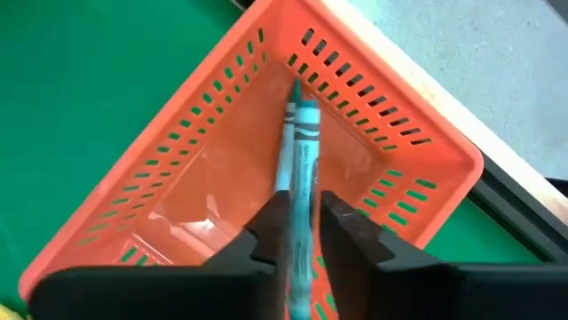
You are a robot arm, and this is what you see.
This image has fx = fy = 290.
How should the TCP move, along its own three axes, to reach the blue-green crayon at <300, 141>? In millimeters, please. 4 mm left, 26 mm up and 2 mm back
